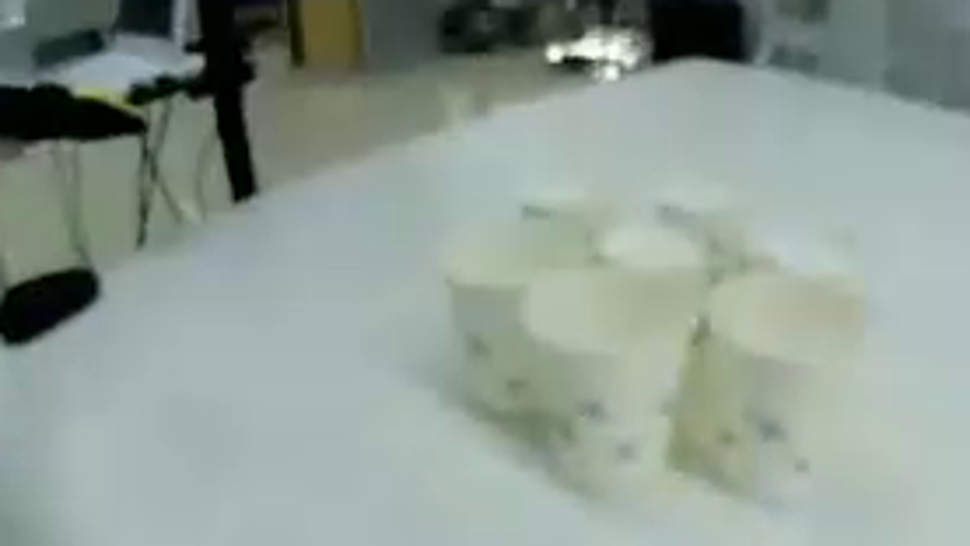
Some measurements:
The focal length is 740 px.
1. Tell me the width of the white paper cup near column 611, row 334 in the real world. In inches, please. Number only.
2.3
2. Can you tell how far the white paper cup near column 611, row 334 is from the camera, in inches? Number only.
11.6
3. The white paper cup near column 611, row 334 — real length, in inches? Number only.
3.9
